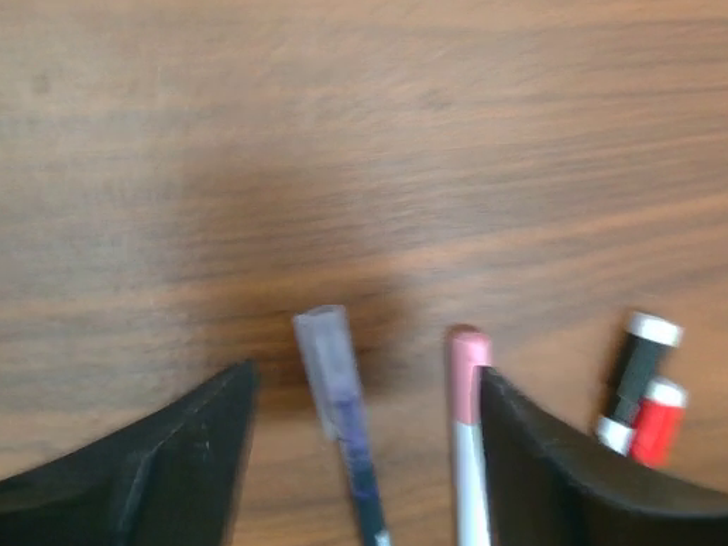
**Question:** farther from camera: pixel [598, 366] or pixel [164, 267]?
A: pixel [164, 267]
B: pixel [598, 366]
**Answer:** B

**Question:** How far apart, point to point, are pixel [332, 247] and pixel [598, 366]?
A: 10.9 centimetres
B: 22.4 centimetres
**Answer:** A

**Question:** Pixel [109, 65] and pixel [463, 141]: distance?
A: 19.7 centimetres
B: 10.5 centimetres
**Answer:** B

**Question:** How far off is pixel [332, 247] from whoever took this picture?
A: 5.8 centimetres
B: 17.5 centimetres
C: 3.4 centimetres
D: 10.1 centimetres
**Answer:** B

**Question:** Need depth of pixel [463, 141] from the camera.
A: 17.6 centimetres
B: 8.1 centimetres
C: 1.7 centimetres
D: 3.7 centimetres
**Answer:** A

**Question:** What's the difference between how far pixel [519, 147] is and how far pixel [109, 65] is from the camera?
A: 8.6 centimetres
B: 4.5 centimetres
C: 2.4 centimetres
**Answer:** C

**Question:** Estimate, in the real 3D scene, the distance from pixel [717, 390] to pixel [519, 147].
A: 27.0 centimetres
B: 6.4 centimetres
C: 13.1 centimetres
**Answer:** C

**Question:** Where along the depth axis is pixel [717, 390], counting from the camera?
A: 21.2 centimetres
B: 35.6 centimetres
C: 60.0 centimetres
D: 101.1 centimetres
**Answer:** A

